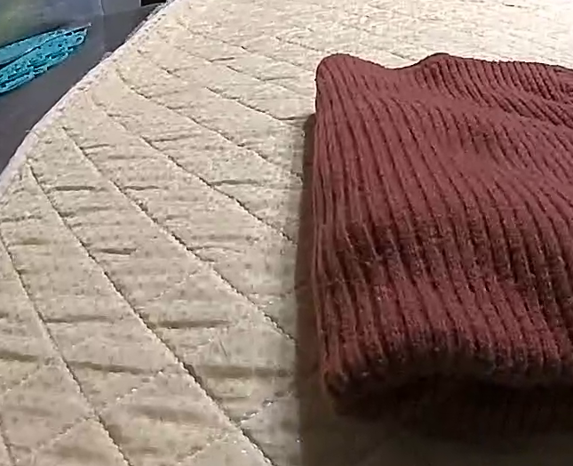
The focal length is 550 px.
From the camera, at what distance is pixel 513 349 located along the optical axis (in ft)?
0.355

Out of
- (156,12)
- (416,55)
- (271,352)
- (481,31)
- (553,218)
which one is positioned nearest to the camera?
(553,218)

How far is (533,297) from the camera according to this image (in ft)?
0.383

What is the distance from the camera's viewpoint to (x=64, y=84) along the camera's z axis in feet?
1.386

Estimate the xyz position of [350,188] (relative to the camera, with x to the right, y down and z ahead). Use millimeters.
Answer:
(17, -12, 151)

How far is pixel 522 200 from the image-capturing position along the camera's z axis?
0.134 metres

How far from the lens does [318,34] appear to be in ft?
1.348

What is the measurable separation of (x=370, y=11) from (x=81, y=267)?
0.366 m

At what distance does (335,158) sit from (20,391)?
123 millimetres

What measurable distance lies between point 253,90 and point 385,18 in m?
0.186

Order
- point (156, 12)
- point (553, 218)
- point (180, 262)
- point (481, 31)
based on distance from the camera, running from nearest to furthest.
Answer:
point (553, 218), point (180, 262), point (481, 31), point (156, 12)

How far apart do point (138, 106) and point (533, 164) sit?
24.4 cm

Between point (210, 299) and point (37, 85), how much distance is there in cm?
36.1

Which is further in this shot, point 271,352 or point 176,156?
point 176,156

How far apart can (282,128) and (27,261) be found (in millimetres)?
137

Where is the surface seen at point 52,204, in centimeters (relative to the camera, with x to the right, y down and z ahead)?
(-11.2, -1.8, 24.7)

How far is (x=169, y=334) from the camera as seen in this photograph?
0.550 ft

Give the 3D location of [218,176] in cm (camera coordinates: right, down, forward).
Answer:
(-3.0, -2.6, 24.2)

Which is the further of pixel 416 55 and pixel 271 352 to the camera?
pixel 416 55

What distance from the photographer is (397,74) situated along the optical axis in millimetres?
256

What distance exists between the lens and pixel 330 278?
0.439 feet

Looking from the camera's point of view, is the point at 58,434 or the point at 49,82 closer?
the point at 58,434

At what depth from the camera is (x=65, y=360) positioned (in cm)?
16.5
